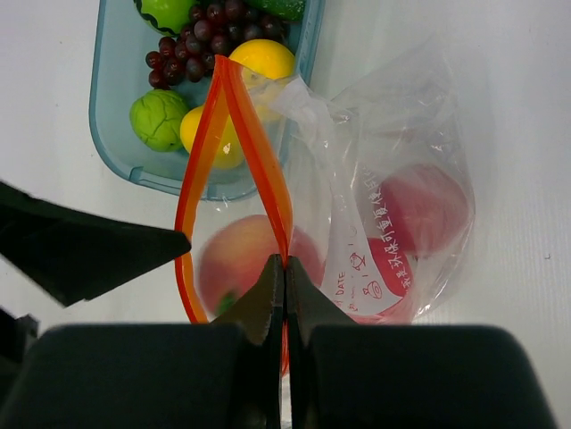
viewer distance to the spot at pixel (359, 404)	3.0 cm
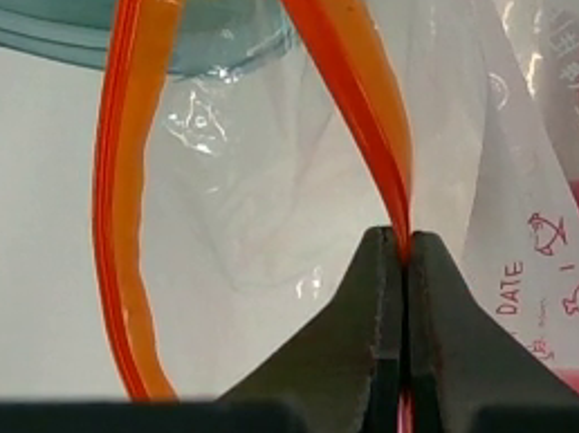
viewer distance to the spot at pixel (155, 1)	17.9 cm
